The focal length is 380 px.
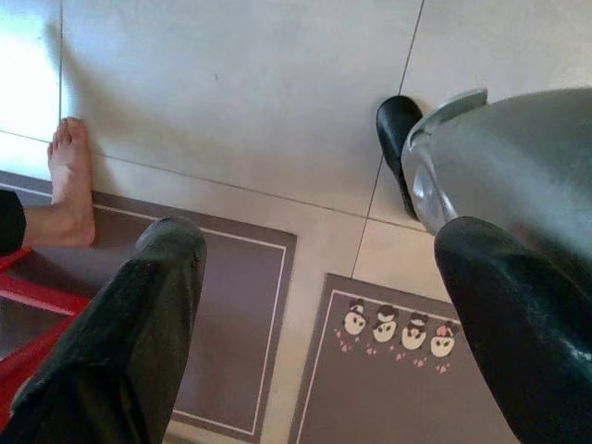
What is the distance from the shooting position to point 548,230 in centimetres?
10.4

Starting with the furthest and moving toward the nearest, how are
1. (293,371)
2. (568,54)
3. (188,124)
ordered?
(293,371) → (188,124) → (568,54)

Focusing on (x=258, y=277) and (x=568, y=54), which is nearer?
(x=568, y=54)

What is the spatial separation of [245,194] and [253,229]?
6.2cm

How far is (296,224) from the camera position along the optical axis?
639mm

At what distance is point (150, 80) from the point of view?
61.0cm

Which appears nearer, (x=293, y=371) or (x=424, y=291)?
(x=424, y=291)

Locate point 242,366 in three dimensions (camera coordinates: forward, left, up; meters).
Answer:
(0.733, 0.107, -0.285)

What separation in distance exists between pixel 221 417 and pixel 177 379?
80.3 centimetres

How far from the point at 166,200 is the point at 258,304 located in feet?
0.815

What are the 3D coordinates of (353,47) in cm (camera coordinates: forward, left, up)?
(55.1, -8.2, 25.2)

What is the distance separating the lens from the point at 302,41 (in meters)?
0.559

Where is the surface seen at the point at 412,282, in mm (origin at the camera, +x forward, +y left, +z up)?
(632, -191, -104)

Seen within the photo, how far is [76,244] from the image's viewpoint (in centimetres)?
66.1

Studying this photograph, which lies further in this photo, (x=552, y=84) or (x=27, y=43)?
(x=27, y=43)

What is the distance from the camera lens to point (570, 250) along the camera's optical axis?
9.6 cm

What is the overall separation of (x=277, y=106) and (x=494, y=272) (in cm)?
55.4

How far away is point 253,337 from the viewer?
2.327 ft

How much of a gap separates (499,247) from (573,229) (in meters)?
0.037

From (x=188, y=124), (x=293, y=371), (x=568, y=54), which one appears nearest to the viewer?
(x=568, y=54)

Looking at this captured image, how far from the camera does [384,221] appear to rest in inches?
24.21

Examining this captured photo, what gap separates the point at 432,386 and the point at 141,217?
1.975ft

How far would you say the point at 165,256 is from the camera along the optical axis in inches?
2.97
